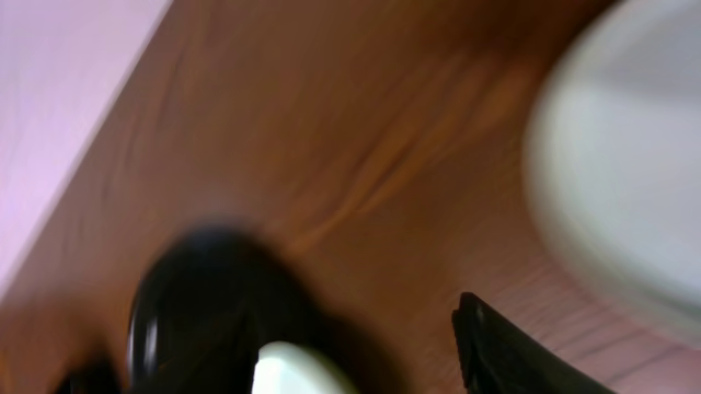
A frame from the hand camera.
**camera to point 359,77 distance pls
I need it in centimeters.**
28.0 cm.

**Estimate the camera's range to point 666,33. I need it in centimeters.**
17.9 cm.

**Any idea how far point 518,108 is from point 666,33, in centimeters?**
7.4 cm.

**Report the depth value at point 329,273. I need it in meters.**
0.307 m.

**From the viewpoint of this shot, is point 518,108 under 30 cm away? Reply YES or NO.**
YES.

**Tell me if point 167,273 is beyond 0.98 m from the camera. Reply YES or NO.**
NO.

